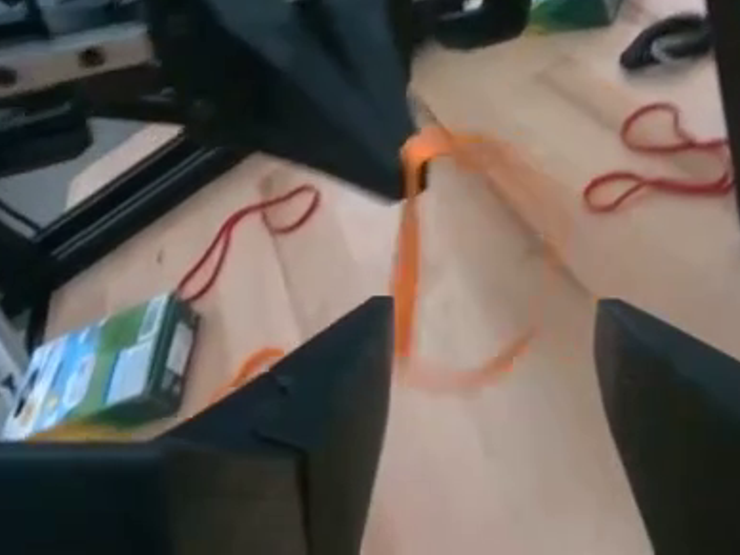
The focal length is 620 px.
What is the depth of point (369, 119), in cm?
13.1
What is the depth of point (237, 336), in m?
0.365
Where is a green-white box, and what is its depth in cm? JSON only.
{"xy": [105, 372], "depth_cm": 35.3}
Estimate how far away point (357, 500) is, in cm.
8.2
